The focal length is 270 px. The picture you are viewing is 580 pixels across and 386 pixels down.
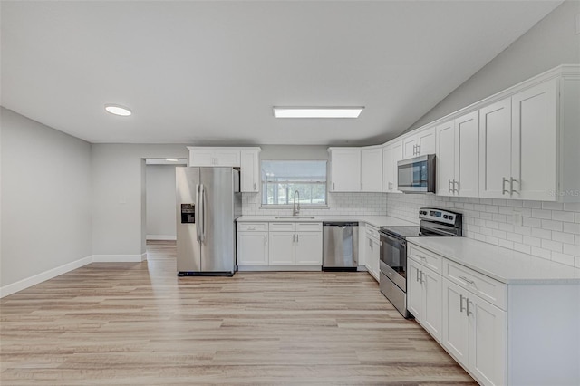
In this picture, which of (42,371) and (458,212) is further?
(458,212)

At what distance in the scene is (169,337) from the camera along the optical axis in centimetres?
266

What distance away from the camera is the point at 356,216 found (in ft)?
17.4

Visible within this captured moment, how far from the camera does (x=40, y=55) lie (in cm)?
257

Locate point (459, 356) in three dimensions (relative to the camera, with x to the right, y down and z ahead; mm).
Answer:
(1354, 1311, 2137)

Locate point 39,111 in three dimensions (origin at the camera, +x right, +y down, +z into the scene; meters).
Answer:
(-3.48, -1.13, 3.70)

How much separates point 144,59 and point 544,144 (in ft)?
11.2

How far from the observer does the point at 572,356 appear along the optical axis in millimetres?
1688

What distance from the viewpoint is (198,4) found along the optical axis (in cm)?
204

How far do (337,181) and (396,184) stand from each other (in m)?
1.16

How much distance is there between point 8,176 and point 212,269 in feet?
10.1

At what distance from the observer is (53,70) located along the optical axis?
2.80 m

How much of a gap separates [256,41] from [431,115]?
2.75 metres

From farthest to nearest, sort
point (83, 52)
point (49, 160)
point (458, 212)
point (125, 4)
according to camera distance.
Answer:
point (49, 160) → point (458, 212) → point (83, 52) → point (125, 4)

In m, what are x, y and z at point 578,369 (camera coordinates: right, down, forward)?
(1.83, 1.11, 1.69)

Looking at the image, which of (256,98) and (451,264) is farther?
(256,98)

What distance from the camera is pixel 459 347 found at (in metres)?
2.13

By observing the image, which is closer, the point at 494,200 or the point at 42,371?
the point at 42,371

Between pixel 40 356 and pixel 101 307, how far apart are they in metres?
0.96

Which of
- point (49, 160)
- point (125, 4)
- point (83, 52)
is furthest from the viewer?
point (49, 160)

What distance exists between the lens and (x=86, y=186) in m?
5.13

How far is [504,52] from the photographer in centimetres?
255

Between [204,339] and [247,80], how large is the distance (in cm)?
278
